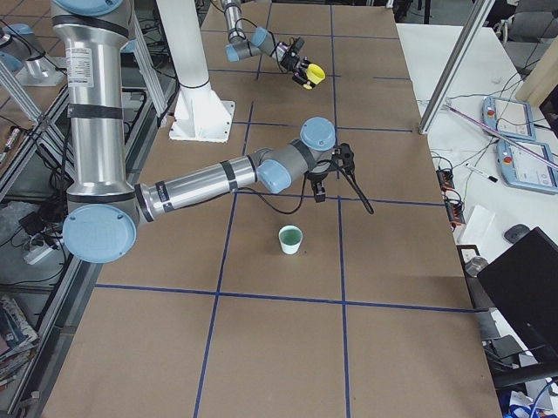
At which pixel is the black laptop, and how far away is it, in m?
(522, 285), 0.830 m
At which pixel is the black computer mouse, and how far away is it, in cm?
(513, 232), 123.2 cm
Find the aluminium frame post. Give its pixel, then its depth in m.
(479, 15), 1.015 m
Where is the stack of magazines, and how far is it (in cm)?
(18, 340), 151.8 cm
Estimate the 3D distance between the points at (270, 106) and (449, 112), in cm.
94.3
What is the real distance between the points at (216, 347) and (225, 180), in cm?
49.5
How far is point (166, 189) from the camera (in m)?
0.76
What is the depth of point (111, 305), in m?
1.00
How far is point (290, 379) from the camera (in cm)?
88.6
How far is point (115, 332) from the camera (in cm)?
95.7
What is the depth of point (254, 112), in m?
1.52
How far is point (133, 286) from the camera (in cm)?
103.7
